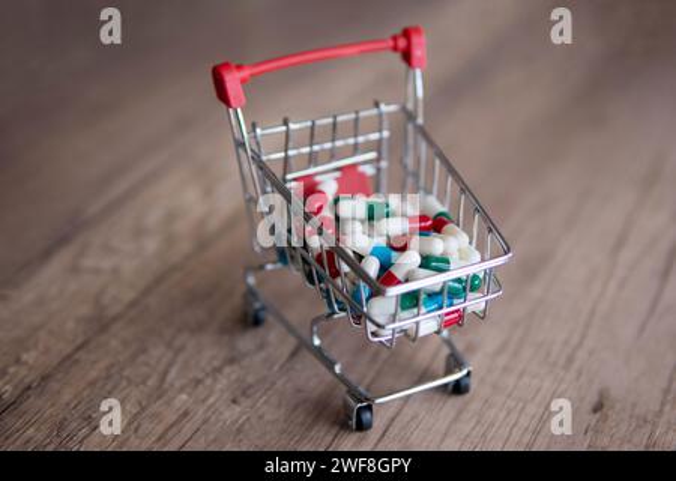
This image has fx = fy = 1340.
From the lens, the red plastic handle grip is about 46.5 cm away.
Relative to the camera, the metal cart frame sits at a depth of 51.0 cm.
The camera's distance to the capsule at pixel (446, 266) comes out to 44.5 cm.
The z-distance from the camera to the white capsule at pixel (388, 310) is 43.7 cm.
